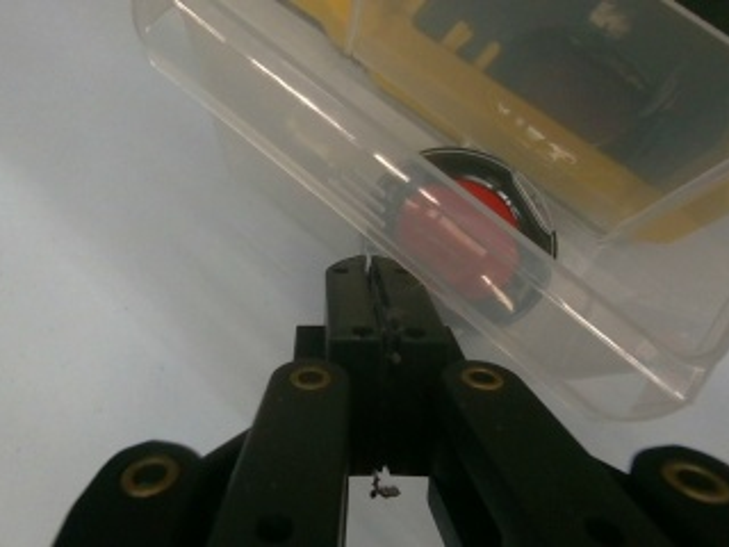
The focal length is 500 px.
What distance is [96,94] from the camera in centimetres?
19.3

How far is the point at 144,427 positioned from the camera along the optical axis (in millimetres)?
159

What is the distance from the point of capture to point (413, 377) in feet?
0.263

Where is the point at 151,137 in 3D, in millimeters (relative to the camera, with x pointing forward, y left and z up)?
(191, 86, 54)

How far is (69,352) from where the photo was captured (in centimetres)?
16.2

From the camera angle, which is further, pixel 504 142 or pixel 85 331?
pixel 504 142

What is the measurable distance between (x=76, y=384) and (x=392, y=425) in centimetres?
13.1

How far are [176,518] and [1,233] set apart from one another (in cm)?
17.1

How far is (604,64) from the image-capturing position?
0.158 meters

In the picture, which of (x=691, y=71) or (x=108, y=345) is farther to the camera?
(x=108, y=345)

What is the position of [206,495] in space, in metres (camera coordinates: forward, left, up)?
(0.058, 0.019, -0.027)

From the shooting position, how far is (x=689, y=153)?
163 mm

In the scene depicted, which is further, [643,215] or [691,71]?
[643,215]

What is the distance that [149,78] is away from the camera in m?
0.199

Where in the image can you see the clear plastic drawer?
[474, 217]

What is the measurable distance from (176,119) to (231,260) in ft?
0.215

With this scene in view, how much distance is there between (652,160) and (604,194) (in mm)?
19

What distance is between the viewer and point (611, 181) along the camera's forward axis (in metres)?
0.185
